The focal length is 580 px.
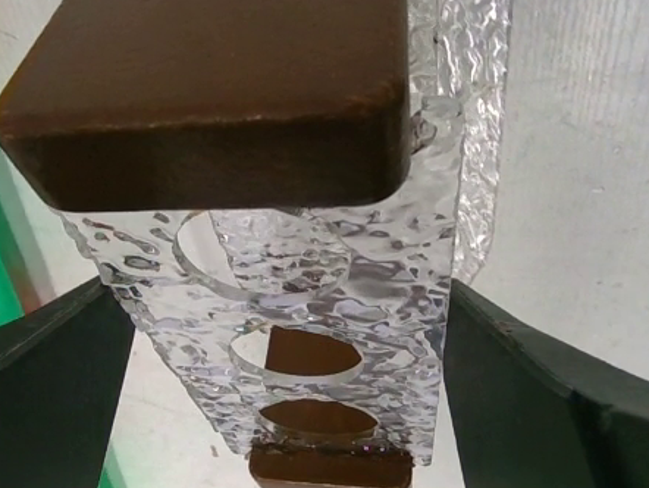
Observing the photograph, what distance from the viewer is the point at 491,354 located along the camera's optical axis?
10.7 centimetres

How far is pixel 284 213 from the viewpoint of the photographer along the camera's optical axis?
10.1 centimetres

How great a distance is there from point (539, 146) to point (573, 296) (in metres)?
0.08

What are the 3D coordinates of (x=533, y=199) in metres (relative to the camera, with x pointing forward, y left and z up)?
(0.230, -0.083, 0.018)

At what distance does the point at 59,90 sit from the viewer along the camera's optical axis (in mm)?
77

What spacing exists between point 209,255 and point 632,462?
8.2cm

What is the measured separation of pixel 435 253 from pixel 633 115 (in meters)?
0.14

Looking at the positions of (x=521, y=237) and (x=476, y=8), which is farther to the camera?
(x=521, y=237)

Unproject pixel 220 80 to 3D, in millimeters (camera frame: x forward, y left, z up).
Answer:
(74, 13, 21)

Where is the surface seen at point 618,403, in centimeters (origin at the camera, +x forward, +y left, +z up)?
(7.3, -3.7, -2.0)

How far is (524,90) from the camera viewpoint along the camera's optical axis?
205 mm

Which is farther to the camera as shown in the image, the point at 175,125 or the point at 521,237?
the point at 521,237

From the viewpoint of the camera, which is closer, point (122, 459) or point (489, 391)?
point (489, 391)

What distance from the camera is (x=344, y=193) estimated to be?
80 mm

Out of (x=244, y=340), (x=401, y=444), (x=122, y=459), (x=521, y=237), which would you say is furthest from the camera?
(x=122, y=459)

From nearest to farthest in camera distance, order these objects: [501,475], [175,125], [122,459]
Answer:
[175,125]
[501,475]
[122,459]

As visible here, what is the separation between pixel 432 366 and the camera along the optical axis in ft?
0.46

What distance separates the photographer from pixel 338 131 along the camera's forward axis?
2.80 inches

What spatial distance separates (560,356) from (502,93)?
134 millimetres

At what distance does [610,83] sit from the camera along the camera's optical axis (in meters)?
0.20

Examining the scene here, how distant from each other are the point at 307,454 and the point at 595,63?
0.540ft

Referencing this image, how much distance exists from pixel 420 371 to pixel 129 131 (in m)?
0.10

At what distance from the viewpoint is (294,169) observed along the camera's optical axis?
0.253 ft
